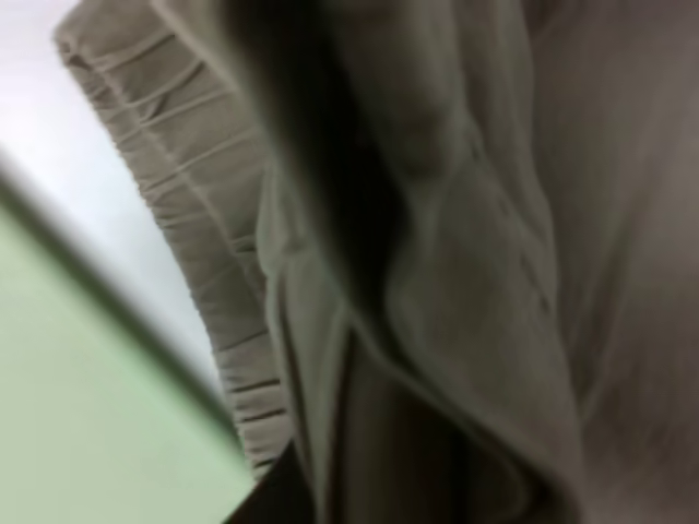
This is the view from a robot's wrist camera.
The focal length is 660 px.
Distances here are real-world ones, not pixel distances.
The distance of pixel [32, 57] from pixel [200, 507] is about 14.4cm.
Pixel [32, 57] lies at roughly 17.9cm from the camera.
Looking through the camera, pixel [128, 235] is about 19.5cm away.
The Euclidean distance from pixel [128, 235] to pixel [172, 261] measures 1.4cm.
